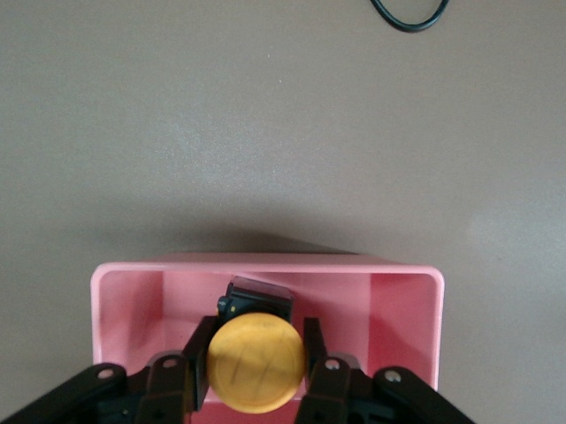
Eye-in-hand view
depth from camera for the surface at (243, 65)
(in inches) 8.0 inches.
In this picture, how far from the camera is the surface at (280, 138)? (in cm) 20.7 centimeters from the camera.
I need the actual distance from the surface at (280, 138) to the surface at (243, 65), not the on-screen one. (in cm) The distance is about 4.8 centimeters.
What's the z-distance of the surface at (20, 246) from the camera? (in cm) Looks like 19.8 centimeters.
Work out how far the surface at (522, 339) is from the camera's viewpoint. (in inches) 9.0 inches from the camera.
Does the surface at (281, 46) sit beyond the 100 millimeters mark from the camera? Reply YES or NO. YES.
